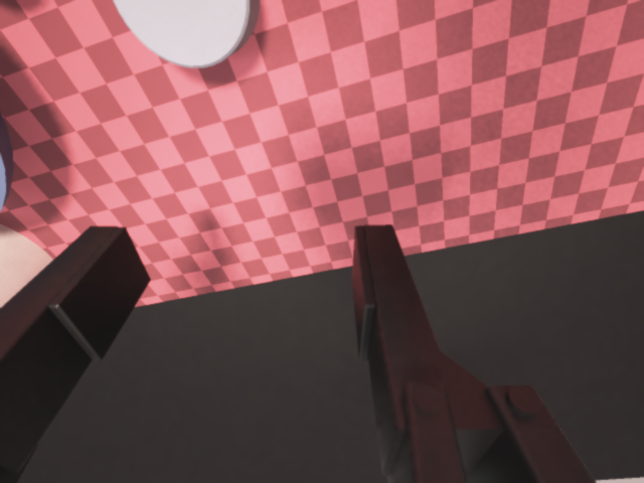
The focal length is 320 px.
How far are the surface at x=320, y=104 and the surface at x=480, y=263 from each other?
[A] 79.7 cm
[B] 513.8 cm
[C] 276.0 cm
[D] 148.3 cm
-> D
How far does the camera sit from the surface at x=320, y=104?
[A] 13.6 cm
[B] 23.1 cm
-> A
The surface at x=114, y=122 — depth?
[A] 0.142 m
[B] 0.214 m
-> A
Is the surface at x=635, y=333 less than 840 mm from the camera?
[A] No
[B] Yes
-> A
